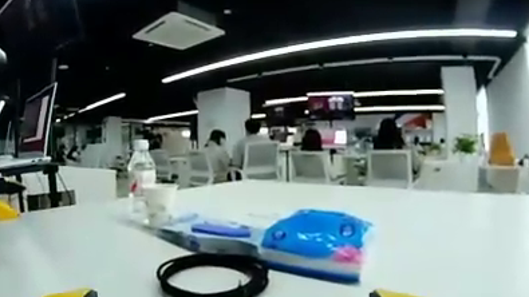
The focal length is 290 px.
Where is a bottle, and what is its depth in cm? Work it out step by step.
Location: (141, 167)
Endpoints: (141, 139), (141, 220)
Span in pixels = 220 − 139 = 81 px
True span ≈ 17.5 cm
Depth = focal length × true span ÷ span in pixels = 290 × 17.5 ÷ 81 = 62.7 cm
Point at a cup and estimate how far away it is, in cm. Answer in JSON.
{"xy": [158, 197], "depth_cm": 55.4}
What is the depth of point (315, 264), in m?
0.320
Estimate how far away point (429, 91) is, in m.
4.166
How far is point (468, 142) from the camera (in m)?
2.375
